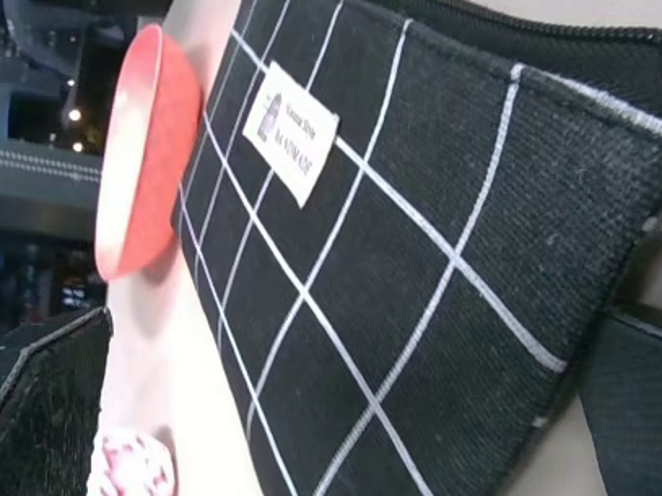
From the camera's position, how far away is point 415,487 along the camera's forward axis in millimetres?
114

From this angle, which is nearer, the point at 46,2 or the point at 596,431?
the point at 596,431

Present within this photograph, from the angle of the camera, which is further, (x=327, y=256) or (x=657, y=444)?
(x=327, y=256)

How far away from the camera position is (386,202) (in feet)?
0.445

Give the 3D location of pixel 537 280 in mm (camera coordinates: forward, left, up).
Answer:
(95, -30, -5)

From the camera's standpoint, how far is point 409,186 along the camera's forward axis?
0.128 metres

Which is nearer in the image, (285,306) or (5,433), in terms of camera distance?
(5,433)

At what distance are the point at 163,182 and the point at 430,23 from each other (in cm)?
22.7

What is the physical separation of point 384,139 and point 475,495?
0.242ft

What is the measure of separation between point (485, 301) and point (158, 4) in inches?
17.23

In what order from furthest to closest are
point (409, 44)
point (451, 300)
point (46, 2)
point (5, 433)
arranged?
1. point (46, 2)
2. point (409, 44)
3. point (451, 300)
4. point (5, 433)

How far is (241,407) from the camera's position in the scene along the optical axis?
0.625 ft

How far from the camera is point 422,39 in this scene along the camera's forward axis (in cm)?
12.9

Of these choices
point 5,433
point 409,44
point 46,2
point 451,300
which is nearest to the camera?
point 5,433

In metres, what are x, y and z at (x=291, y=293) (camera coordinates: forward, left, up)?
(0.173, 0.011, -0.012)

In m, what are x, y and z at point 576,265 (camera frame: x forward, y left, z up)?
(0.091, -0.034, -0.003)

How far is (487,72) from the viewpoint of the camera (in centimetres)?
10.8

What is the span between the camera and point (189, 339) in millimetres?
313

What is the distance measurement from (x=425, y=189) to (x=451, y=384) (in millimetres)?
37

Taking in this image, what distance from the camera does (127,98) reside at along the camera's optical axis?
1.355 ft

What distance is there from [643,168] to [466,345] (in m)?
0.038

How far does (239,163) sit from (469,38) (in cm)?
12.4

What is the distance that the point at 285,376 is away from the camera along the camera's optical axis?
0.168 m
